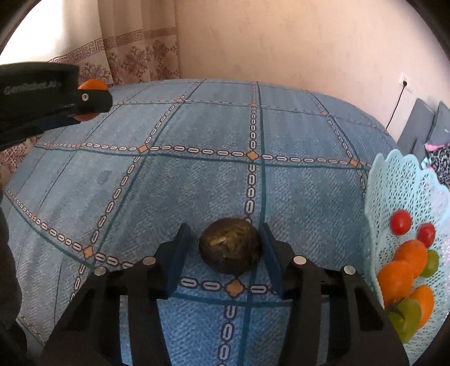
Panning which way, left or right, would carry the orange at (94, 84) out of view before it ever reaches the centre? right
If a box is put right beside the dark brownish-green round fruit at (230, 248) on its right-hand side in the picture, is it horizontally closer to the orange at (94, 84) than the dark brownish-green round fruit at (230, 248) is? no
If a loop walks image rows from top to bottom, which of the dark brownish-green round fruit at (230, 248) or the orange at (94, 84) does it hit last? the dark brownish-green round fruit
